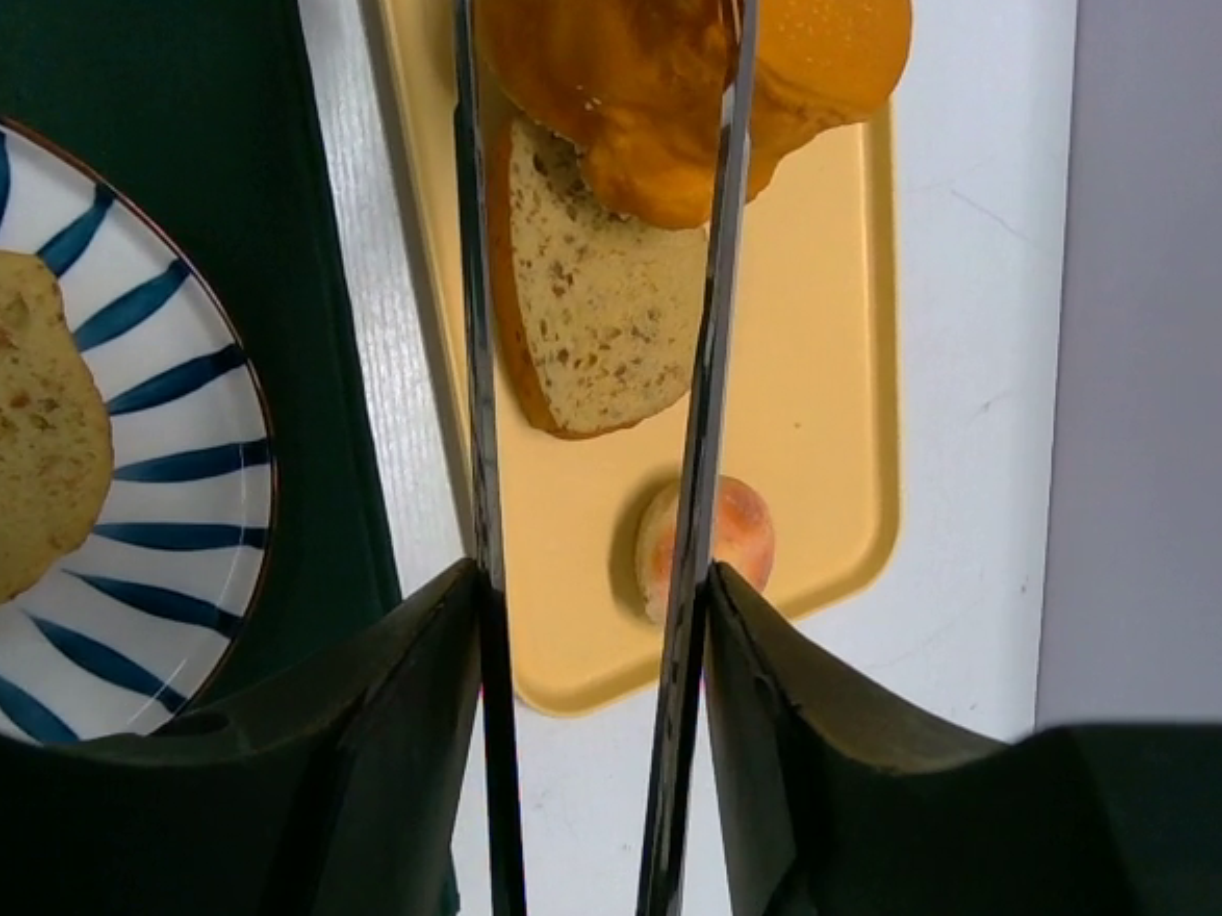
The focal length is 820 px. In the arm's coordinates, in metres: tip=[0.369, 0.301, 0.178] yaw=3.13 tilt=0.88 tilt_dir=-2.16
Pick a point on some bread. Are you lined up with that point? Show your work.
Bread: pixel (13, 465)
Spot straight below the gripper: (378, 473)
Gap right in the image: about -0.093 m
Gap up in the image: about 0.012 m
Image right, in the arm's axes = (cos(yaw), sin(yaw)) = (cos(3.13), sin(3.13)) = (-1.000, 0.012)
Image up, in the arm's axes = (-sin(yaw), cos(yaw)) = (-0.012, -1.000)
Move = gap right * image right + gap up * image up = -0.093 * (-1.000, 0.012) + 0.012 * (-0.012, -1.000) = (0.093, -0.013) m
Goal = tip + move = (0.369, 0.301) + (0.093, -0.013) = (0.462, 0.288) m
Distance to move = sqrt(0.093^2 + (-0.013)^2) = 0.094 m
Lined up (within 0.02 m)? 0.094 >= 0.02, so no
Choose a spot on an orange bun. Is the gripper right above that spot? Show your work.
Orange bun: pixel (669, 80)
Spot straight below the gripper: (378, 473)
Gap right in the image: about 0.066 m
Gap up in the image: about 0.112 m
Image right, in the arm's axes = (cos(yaw), sin(yaw)) = (cos(3.13), sin(3.13)) = (-1.000, 0.012)
Image up, in the arm's axes = (-sin(yaw), cos(yaw)) = (-0.012, -1.000)
Move = gap right * image right + gap up * image up = 0.066 * (-1.000, 0.012) + 0.112 * (-0.012, -1.000) = (-0.067, -0.111) m
Goal = tip + move = (0.369, 0.301) + (-0.067, -0.111) = (0.302, 0.190) m
Distance to move = sqrt((-0.067)^2 + (-0.111)^2) = 0.130 m
Lined up (within 0.02 m)? 0.130 >= 0.02, so no
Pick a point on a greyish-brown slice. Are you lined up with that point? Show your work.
Greyish-brown slice: pixel (586, 309)
Spot straight below the gripper: (378, 473)
Gap right in the image: about 0.072 m
Gap up in the image: about 0.052 m
Image right, in the arm's axes = (cos(yaw), sin(yaw)) = (cos(3.13), sin(3.13)) = (-1.000, 0.012)
Image up, in the arm's axes = (-sin(yaw), cos(yaw)) = (-0.012, -1.000)
Move = gap right * image right + gap up * image up = 0.072 * (-1.000, 0.012) + 0.052 * (-0.012, -1.000) = (-0.073, -0.051) m
Goal = tip + move = (0.369, 0.301) + (-0.073, -0.051) = (0.296, 0.250) m
Distance to move = sqrt((-0.073)^2 + (-0.051)^2) = 0.089 m
Lined up (within 0.02 m)? 0.089 >= 0.02, so no
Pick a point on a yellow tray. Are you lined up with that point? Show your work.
Yellow tray: pixel (815, 392)
Spot straight below the gripper: (378, 473)
Gap right in the image: about 0.209 m
Gap up in the image: about 0.017 m
Image right, in the arm's axes = (cos(yaw), sin(yaw)) = (cos(3.13), sin(3.13)) = (-1.000, 0.012)
Image up, in the arm's axes = (-sin(yaw), cos(yaw)) = (-0.012, -1.000)
Move = gap right * image right + gap up * image up = 0.209 * (-1.000, 0.012) + 0.017 * (-0.012, -1.000) = (-0.209, -0.014) m
Goal = tip + move = (0.369, 0.301) + (-0.209, -0.014) = (0.160, 0.287) m
Distance to move = sqrt((-0.209)^2 + (-0.014)^2) = 0.209 m
Lined up (within 0.02 m)? 0.209 >= 0.02, so no
